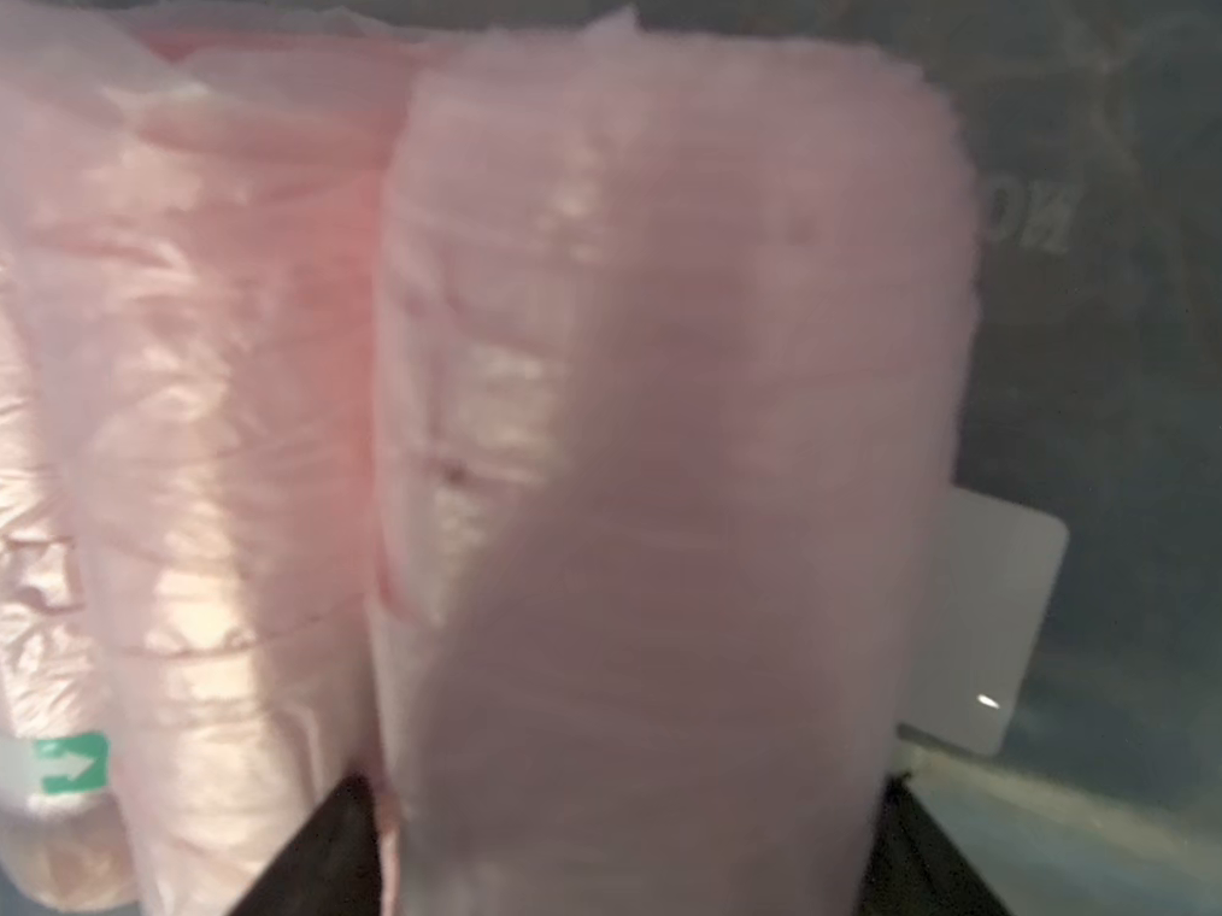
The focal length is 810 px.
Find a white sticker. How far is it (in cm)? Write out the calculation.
Pixel: (1000, 548)
Edges: (940, 742), (1013, 504)
Span in pixels = √((1013 − 940)² + (742 − 504)²) = 249 px
Physical span ≈ 3.0 cm
Distance = focal length × physical span ÷ span in pixels = 810 × 3.0 ÷ 249 = 9.8 cm
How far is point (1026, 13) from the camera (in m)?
0.076
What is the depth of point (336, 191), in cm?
6.6
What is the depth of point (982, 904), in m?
0.063
